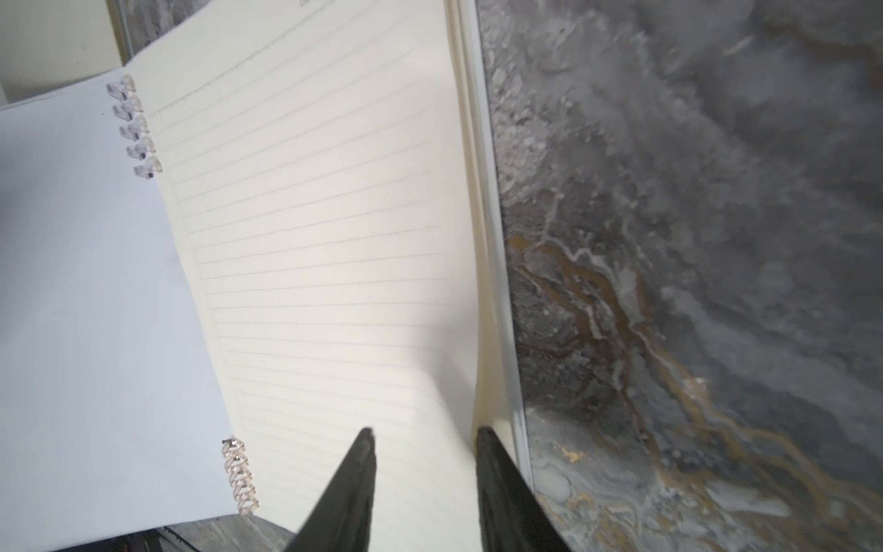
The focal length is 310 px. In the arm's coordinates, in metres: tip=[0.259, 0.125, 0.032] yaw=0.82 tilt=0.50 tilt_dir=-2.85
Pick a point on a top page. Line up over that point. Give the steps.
Top page: pixel (310, 238)
Spot straight below the gripper: (461, 397)
Error right in the image ≈ -0.067 m
Error up in the image ≈ 0.053 m
Image right, in the arm's axes = (cos(yaw), sin(yaw)) = (cos(0.82), sin(0.82)) = (0.682, 0.731)
Image up, in the arm's axes = (-sin(yaw), cos(yaw)) = (-0.731, 0.682)
Move = error right × image right + error up × image up = -0.067 × (0.682, 0.731) + 0.053 × (-0.731, 0.682) = (-0.084, -0.013) m
Target = tip + move = (0.259, 0.125) + (-0.084, -0.013) = (0.175, 0.112) m
Distance to move = √((-0.084)² + (-0.013)²) = 0.085 m
Lined up before the move (within 0.02 m)? 0.085 ≥ 0.02, so no
